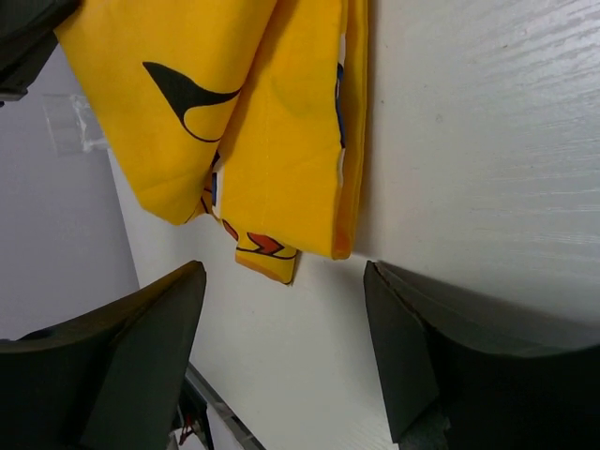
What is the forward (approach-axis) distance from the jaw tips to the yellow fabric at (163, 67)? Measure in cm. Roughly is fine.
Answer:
9 centimeters.
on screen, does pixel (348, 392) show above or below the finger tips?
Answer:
Below.
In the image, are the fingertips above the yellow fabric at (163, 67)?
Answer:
No.
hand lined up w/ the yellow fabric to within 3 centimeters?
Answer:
No.
